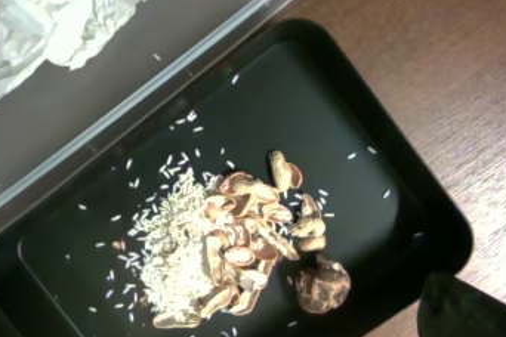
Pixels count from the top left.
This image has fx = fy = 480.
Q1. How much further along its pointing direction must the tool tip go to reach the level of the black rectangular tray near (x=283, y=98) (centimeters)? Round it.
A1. 23

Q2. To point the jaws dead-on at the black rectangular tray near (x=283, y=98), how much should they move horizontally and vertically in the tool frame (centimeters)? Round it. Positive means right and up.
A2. (6, -5)

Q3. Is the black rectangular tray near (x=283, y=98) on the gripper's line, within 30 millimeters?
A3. No.

